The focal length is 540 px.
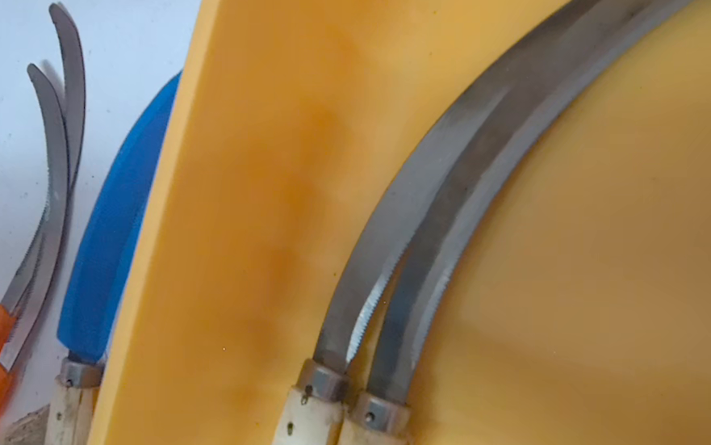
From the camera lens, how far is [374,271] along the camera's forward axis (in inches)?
6.20

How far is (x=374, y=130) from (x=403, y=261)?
0.146ft

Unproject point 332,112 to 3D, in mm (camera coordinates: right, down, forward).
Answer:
(-8, -30, 172)

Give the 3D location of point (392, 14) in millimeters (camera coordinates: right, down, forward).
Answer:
(10, -59, 181)

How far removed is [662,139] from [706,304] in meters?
0.039

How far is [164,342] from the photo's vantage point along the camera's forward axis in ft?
0.453

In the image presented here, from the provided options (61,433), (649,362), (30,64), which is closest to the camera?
(649,362)

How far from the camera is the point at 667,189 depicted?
147 millimetres

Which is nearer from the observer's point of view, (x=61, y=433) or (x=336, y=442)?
(x=336, y=442)

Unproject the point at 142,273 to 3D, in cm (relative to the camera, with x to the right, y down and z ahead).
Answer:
(-5.4, 1.2, 13.0)

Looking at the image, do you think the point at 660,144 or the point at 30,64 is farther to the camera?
the point at 30,64

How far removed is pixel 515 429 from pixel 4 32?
381mm

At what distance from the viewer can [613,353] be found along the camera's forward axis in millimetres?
144

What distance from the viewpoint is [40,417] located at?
0.751 ft

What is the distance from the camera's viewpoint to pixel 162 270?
13.3 cm

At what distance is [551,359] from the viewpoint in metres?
0.150

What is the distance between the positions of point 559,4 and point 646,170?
50 mm

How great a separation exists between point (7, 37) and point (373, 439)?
1.154ft

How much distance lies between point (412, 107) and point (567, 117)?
0.146 ft

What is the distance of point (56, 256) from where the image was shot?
0.904 feet

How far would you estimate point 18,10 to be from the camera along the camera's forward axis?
1.131ft

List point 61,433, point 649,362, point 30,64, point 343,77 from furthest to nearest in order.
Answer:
point 30,64 → point 61,433 → point 343,77 → point 649,362
